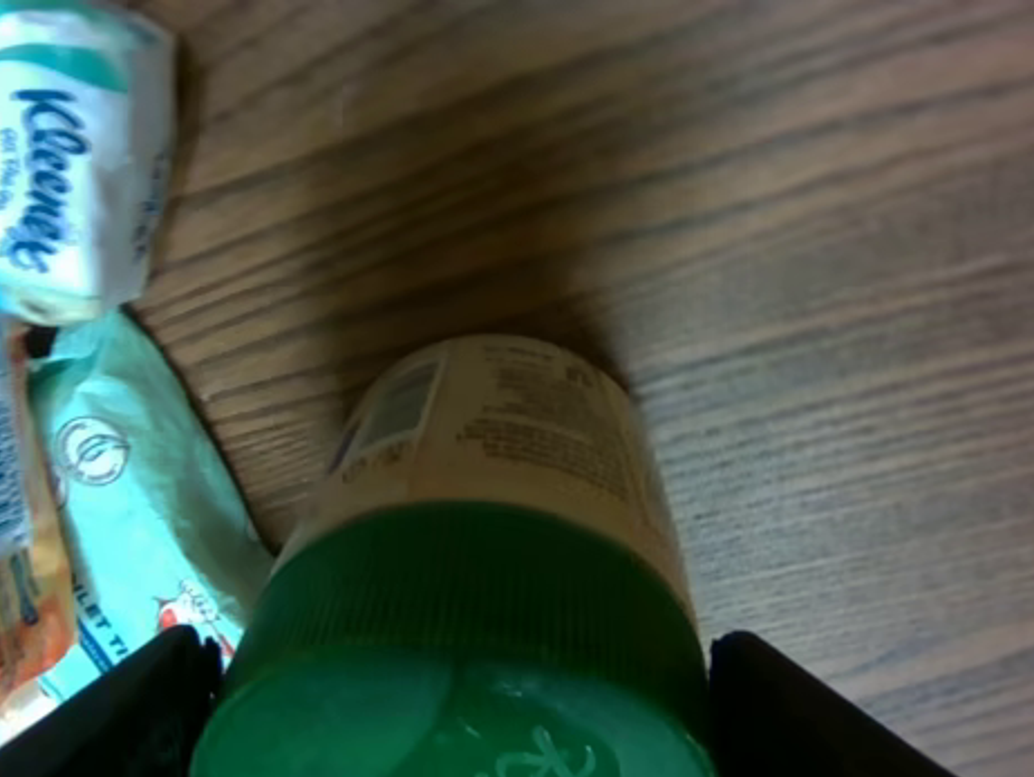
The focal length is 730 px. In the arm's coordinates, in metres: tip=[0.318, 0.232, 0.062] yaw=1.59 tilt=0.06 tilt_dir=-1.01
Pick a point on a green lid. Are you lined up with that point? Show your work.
Green lid: at (466, 650)
Spot straight below the gripper: (498, 417)
Offset right in the picture ≈ 0.000 m
Offset up in the picture ≈ 0.021 m (as if seen from straight overhead; perspective puts the point's pixel below the landing spot)
Picture right, in the arm's axes = (cos(yaw), sin(yaw)) = (cos(1.59), sin(1.59)) = (-0.019, 1.000)
Picture up, in the arm's axes = (-sin(yaw), cos(yaw)) = (-1.000, -0.019)
Move = offset right · picture right + offset up · picture up = 0.000 · (-0.019, 1.000) + 0.021 · (-1.000, -0.019) = (-0.021, 0.000) m
Target = tip + move = (0.318, 0.232) + (-0.021, 0.000) = (0.297, 0.232) m
Distance to move = √((-0.021)² + 0.000²) = 0.021 m
Lined up (within 0.02 m)? 0.021 ≥ 0.02, so no
